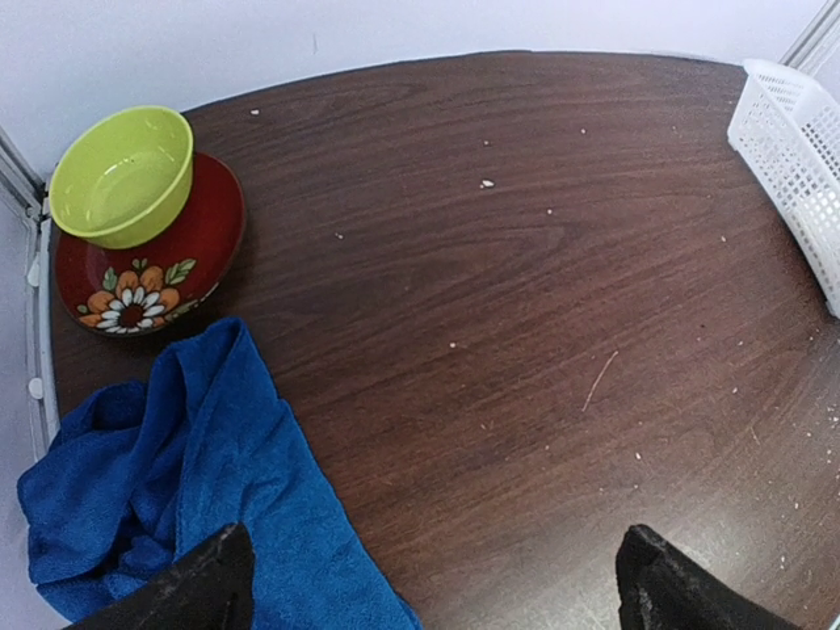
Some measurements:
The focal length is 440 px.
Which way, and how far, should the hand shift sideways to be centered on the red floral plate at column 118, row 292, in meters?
0.220 m left
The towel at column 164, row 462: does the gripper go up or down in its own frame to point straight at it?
Down
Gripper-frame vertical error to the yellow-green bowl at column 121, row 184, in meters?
0.077 m up
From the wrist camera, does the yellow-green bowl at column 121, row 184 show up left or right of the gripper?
Left
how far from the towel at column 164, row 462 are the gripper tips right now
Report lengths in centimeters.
Roughly 19.0 cm
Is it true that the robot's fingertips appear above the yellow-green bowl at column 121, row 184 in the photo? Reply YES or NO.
NO
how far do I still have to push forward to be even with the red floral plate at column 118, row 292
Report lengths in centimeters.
Roughly 17.7 cm
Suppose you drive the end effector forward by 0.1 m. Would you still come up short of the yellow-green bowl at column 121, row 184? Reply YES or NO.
YES
